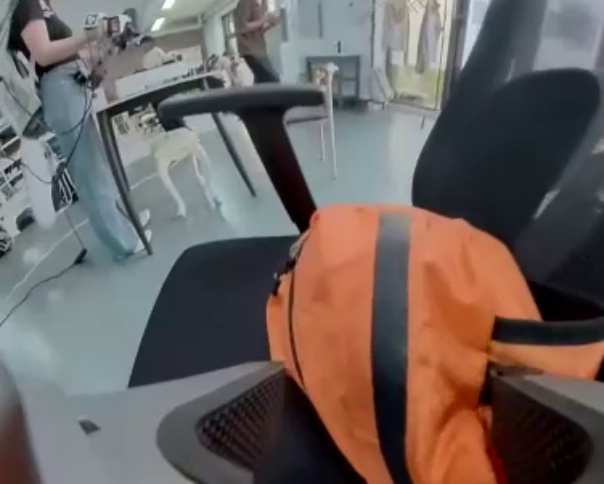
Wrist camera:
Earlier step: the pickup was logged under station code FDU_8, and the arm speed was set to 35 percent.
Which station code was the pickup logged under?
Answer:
FDU_8
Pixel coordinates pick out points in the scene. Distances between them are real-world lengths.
Now find how far the spot at [169, 306] is from the spot at [551, 150].
Answer:
50.3 cm
Estimate the real-world distance between the spot at [259, 307] and the spot at [367, 21].
Answer:
364.3 cm
Along the viewing direction, how far away is the spot at [367, 21]?
Answer:
242.1 cm
How much distance separates the camera from the seat seen at [206, 291]?
Answer:
38.0 cm
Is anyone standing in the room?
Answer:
Yes, two people are.
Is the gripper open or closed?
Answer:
The gripper's jaws are open, one on each side of the bag.
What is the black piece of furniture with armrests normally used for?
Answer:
Sitting on
